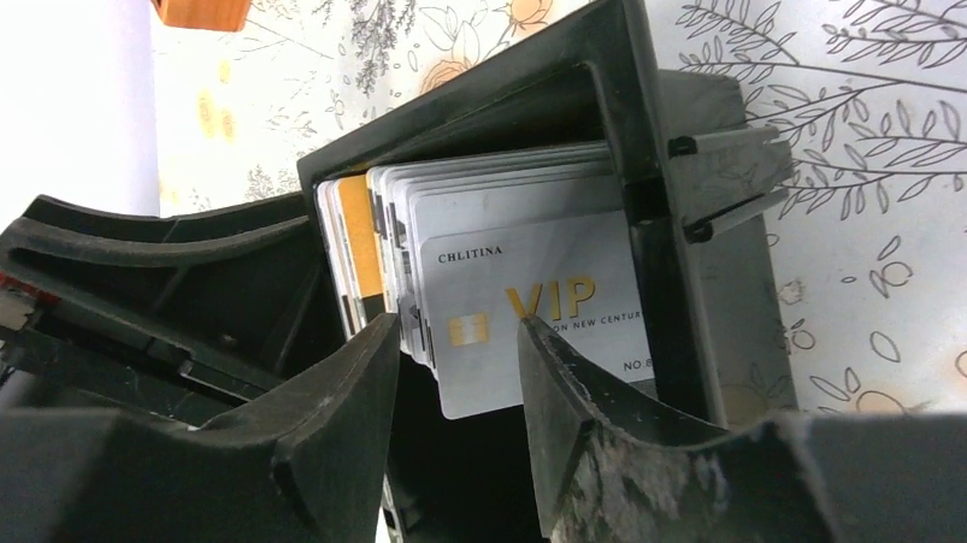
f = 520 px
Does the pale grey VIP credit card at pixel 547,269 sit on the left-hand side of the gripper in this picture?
Nope
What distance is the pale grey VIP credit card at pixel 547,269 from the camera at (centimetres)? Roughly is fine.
14
